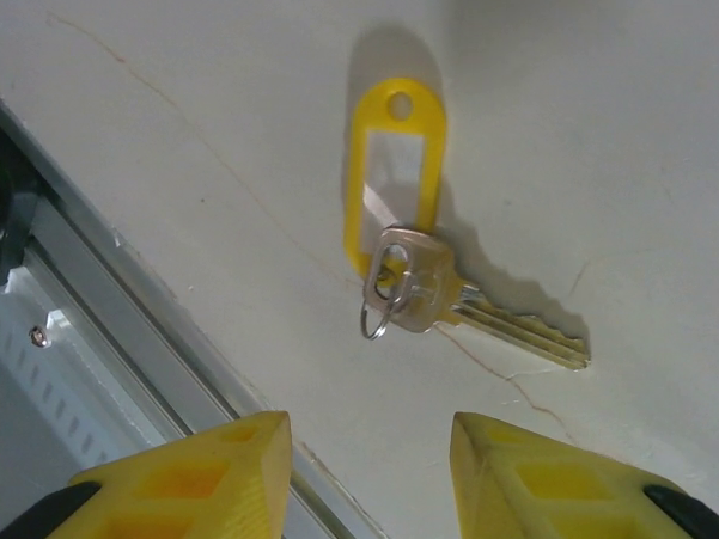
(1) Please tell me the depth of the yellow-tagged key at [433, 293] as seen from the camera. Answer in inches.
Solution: ~4 in
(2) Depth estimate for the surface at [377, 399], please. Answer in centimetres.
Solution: ~13 cm
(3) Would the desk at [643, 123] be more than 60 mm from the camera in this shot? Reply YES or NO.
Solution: YES
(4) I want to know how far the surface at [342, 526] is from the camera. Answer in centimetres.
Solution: ~15 cm
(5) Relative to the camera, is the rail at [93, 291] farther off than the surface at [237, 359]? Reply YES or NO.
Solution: YES
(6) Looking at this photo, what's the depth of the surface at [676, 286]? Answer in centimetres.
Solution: ~9 cm
